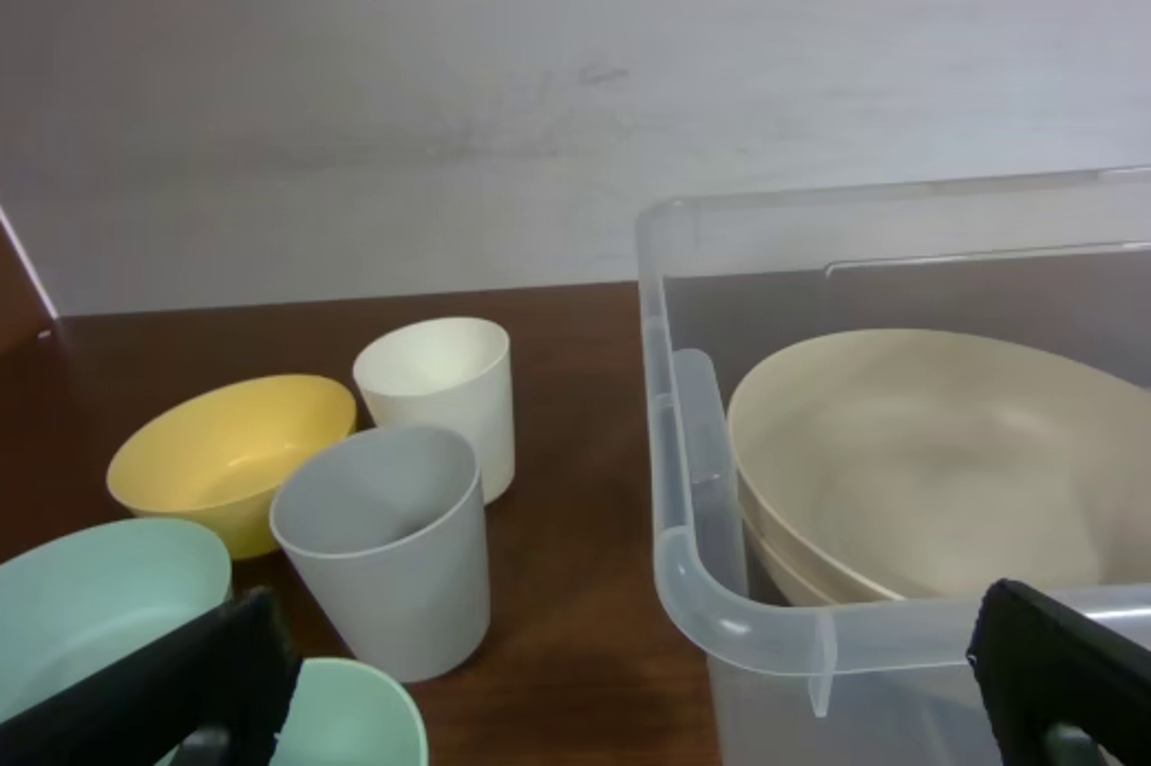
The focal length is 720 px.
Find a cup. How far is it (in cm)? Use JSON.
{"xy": [376, 511], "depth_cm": 29.9}
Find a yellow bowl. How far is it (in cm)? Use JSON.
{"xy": [199, 469], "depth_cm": 39.7}
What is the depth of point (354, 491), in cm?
29.2
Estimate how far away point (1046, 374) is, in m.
0.346
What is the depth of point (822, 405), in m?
0.355
